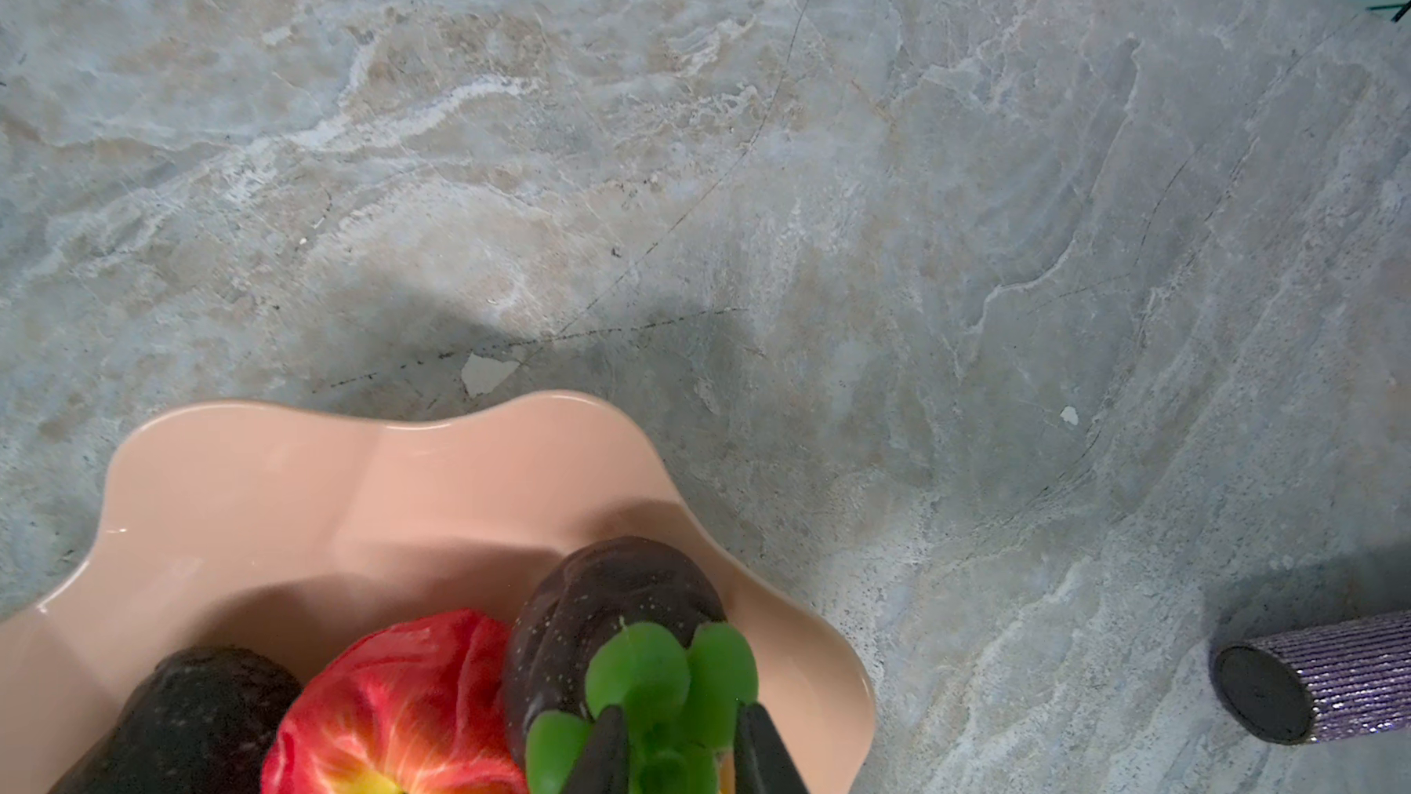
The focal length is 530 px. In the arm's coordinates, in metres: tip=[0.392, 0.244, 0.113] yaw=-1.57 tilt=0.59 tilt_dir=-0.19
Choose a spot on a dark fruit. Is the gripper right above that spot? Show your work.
Dark fruit: at (607, 594)
Where the gripper would land: (668, 713)
Offset right in the picture: about -0.012 m
Offset up in the picture: about 0.019 m
Picture right, in the arm's axes = (cos(yaw), sin(yaw)) = (cos(-1.57), sin(-1.57)) = (0.001, -1.000)
Picture up, in the arm's axes = (-sin(yaw), cos(yaw)) = (1.000, 0.001)
Move = offset right * picture right + offset up * picture up = -0.012 * (0.001, -1.000) + 0.019 * (1.000, 0.001) = (0.019, 0.012) m
Target = tip + move = (0.392, 0.244) + (0.019, 0.012) = (0.411, 0.256) m
Distance to move = sqrt(0.019^2 + 0.012^2) = 0.022 m
Lined up (within 0.02 m)? 0.022 >= 0.02, so no
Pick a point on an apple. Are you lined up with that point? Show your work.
Apple: at (393, 743)
Where the gripper would land: (668, 713)
Offset right in the picture: about -0.059 m
Offset up in the picture: about -0.013 m
Picture right, in the arm's axes = (cos(yaw), sin(yaw)) = (cos(-1.57), sin(-1.57)) = (0.001, -1.000)
Picture up, in the arm's axes = (-sin(yaw), cos(yaw)) = (1.000, 0.001)
Move = offset right * picture right + offset up * picture up = -0.059 * (0.001, -1.000) + (-0.013) * (1.000, 0.001) = (-0.013, 0.059) m
Target = tip + move = (0.392, 0.244) + (-0.013, 0.059) = (0.379, 0.303) m
Distance to move = sqrt((-0.013)^2 + 0.059^2) = 0.060 m
Lined up (within 0.02 m)? 0.060 >= 0.02, so no
